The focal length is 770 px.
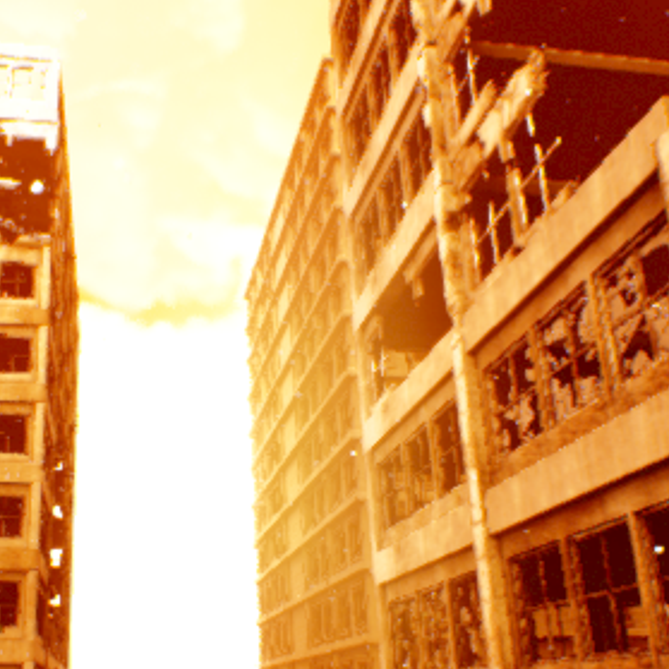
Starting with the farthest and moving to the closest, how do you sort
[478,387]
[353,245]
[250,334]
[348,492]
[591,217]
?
1. [250,334]
2. [348,492]
3. [353,245]
4. [478,387]
5. [591,217]

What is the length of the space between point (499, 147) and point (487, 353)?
3.13 meters

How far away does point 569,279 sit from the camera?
35.0 ft

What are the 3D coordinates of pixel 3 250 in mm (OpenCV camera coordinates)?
(-12516, -3049, 28509)

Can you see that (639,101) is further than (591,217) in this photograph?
Yes

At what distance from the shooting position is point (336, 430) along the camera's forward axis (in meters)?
38.4

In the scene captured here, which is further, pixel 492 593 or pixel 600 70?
pixel 600 70

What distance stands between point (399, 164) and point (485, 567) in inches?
370

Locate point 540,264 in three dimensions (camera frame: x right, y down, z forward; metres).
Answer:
(2.68, -0.80, 11.14)

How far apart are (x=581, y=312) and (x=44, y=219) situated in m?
27.1

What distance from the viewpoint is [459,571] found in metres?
12.7

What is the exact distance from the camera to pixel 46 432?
28.3m

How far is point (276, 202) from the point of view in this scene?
179ft

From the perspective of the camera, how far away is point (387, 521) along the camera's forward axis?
16.3m

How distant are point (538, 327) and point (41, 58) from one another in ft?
92.8

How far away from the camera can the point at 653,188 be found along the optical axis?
9.35m

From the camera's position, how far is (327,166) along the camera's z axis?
42292mm

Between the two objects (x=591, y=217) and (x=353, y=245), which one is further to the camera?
(x=353, y=245)

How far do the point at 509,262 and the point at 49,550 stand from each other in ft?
76.3

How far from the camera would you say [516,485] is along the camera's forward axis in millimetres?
11066

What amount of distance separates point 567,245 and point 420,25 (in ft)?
24.1

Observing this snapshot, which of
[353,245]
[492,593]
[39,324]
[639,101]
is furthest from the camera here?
[39,324]

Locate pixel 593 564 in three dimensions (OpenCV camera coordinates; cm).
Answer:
(540, 497, 1648)
